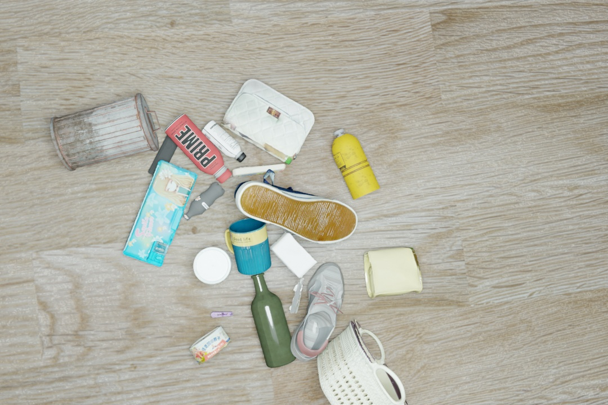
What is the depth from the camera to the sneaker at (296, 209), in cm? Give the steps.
Edge pixels: (234, 195), (355, 229)
Physical span across the view ≈ 28.2 cm
Span in pixels = sqrt((355 - 234)^2 + (229 - 195)^2) = 126 px
Focal length ≈ 520 px
Depth = focal length * physical span / span in pixels = 520 * 28.2 / 126 = 116.4 cm
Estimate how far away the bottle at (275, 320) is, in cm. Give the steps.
Edge pixels: (257, 274), (283, 365)
Physical span across the view ≈ 21.4 cm
Span in pixels = sqrt((283 - 257)^2 + (365 - 274)^2) = 95 px
Depth = focal length * physical span / span in pixels = 520 * 21.4 / 95 = 117.1 cm
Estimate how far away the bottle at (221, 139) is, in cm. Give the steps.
Edge pixels: (206, 124), (243, 160)
Physical span across the view ≈ 12.0 cm
Span in pixels = sqrt((243 - 206)^2 + (160 - 124)^2) = 52 px
Depth = focal length * physical span / span in pixels = 520 * 12.0 / 52 = 120.0 cm
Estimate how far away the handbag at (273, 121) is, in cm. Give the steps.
Edge pixels: (233, 99), (305, 140)
Physical span across the view ≈ 19.3 cm
Span in pixels = sqrt((305 - 233)^2 + (140 - 99)^2) = 83 px
Depth = focal length * physical span / span in pixels = 520 * 19.3 / 83 = 120.9 cm
